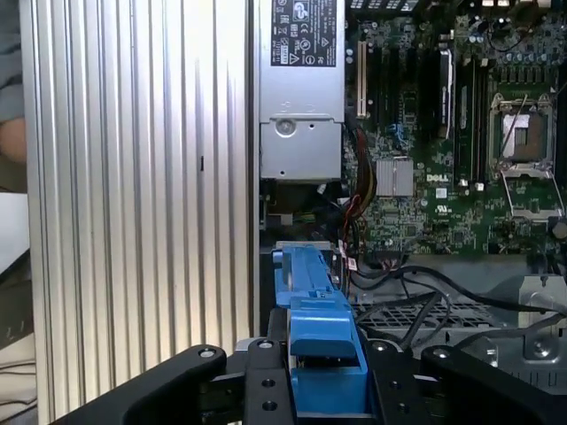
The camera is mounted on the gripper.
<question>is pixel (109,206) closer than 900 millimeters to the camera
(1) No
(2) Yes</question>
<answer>2</answer>
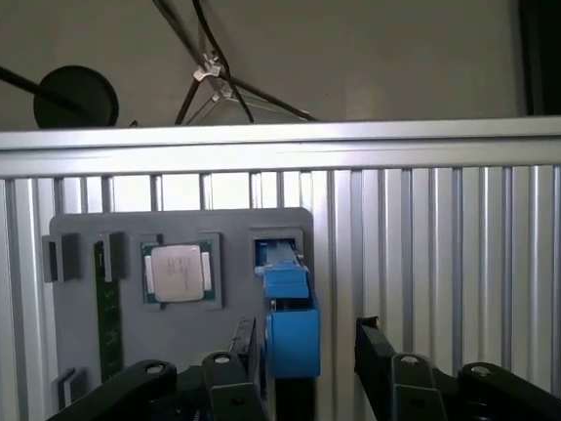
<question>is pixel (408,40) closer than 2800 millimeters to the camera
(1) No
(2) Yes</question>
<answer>2</answer>
